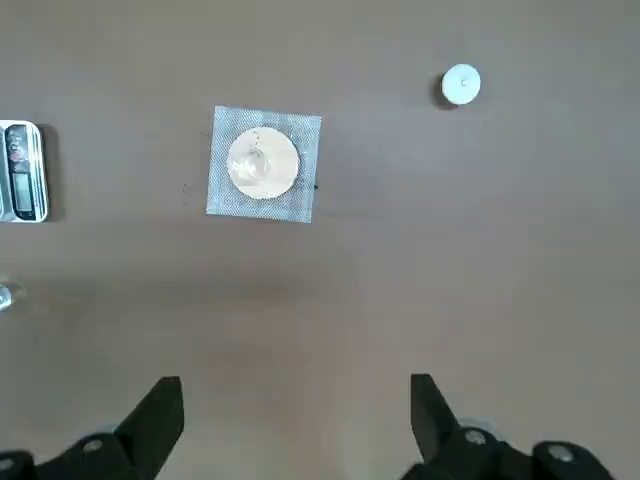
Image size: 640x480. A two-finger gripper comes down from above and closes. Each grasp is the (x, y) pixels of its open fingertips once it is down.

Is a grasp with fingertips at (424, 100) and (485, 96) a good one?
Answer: Yes

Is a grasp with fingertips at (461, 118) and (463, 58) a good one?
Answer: Yes

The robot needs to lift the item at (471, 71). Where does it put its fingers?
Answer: [[441, 67], [468, 110]]

